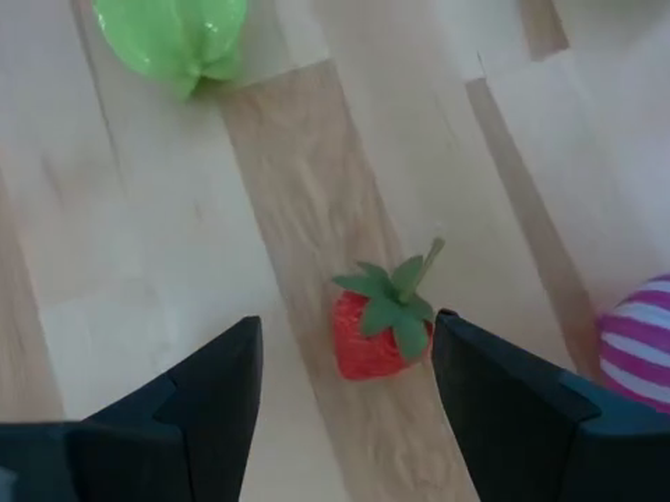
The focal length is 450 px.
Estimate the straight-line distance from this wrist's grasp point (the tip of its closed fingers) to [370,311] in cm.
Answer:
2.5

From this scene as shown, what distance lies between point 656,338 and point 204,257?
0.465ft

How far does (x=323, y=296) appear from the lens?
163 millimetres

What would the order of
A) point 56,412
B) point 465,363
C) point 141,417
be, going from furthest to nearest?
point 56,412 > point 465,363 > point 141,417

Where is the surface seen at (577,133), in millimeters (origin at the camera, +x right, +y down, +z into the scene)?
(90, -44, 174)

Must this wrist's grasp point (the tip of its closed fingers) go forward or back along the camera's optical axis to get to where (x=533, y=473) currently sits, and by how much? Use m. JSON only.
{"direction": "back", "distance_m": 0.041}

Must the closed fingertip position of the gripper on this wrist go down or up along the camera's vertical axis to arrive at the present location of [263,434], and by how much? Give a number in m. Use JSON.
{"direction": "down", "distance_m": 0.044}

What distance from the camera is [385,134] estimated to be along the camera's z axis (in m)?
0.171

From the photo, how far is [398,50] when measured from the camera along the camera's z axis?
6.91 inches

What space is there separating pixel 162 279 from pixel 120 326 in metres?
0.023

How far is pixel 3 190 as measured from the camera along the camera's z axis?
0.536 feet

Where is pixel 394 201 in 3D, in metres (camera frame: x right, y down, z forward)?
(0.021, -0.018, 0.169)

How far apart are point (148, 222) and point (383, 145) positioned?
0.092 metres

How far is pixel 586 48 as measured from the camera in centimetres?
17.8

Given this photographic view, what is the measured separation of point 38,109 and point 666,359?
0.737 feet

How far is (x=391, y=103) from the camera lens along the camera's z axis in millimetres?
173

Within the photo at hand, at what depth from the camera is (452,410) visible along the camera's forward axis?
96mm

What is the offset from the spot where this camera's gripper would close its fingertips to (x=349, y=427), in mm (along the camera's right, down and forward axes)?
(3, 42, 48)

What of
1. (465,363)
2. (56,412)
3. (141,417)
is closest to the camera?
(141,417)

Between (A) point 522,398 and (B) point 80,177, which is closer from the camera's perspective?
(A) point 522,398

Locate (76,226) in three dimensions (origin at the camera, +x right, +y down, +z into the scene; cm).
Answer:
(-9.7, -0.9, 16.3)

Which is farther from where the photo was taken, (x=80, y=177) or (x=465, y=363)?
(x=80, y=177)

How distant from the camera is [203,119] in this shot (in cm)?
16.9

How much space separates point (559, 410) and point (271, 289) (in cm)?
11.4

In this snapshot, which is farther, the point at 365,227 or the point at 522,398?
the point at 365,227

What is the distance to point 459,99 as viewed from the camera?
174mm
